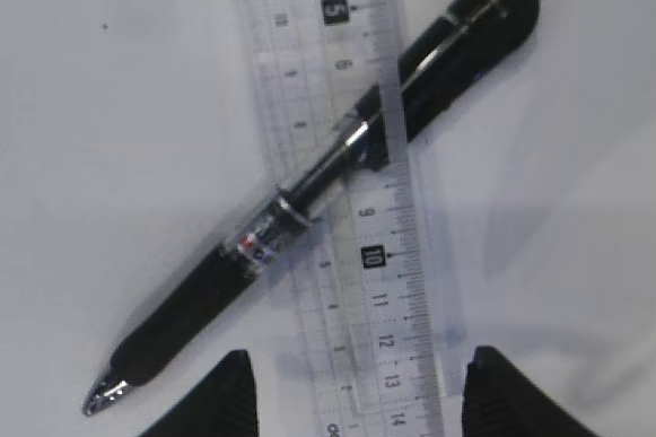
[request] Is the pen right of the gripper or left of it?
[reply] right
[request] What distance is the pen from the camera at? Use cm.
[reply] 11
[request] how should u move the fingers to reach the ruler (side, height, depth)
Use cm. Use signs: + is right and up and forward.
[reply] (-1, +6, +2)
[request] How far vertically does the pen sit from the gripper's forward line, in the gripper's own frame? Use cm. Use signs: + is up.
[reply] +7
